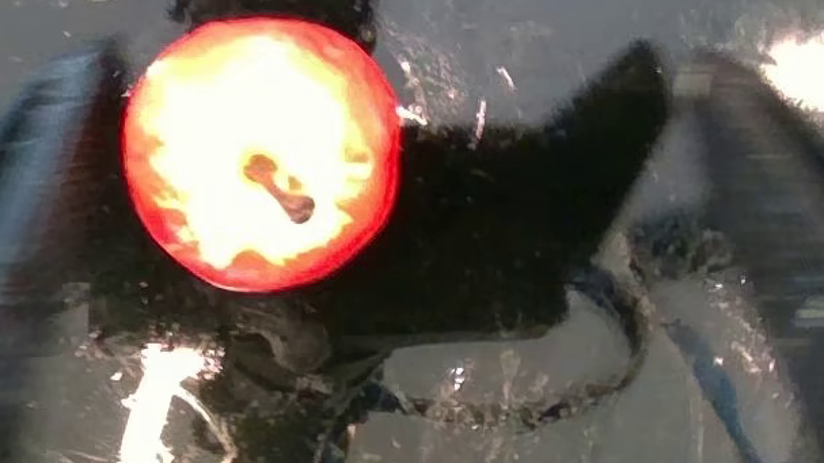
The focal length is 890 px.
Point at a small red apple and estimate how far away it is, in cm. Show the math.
Pixel: (259, 116)
Edge pixels: (124, 154), (397, 154)
Apparent size = 397 - 124 = 273 px
Physical size ≈ 3.3 cm
Distance = focal length · physical size / apparent size = 890 · 3.3 / 273 = 10.8 cm
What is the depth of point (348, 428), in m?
0.136
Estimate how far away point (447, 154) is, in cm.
13.2
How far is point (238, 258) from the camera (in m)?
0.104
